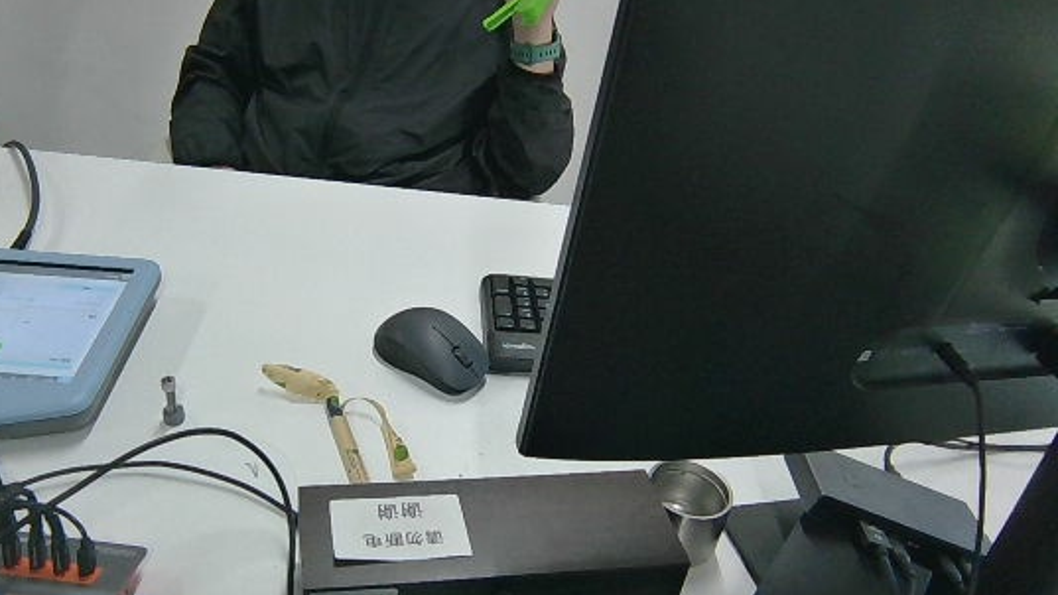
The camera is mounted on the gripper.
Q: If the monitor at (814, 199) must leave the photo by the nearest side, which way does it travel, right or left? Format: JSON
A: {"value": "right"}
Q: A person facing the same way as the camera: which side of the monitor is the mouse on for them, left or right? Format: JSON
A: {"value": "left"}
Q: If a cord tied at the lens exactly reached the mouse, would it be too short for the monitor? Format: JSON
A: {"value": "no"}
Q: Which would a lidar pulse from the camera bounce back from later: the mouse or the monitor? Format: JSON
A: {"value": "the mouse"}
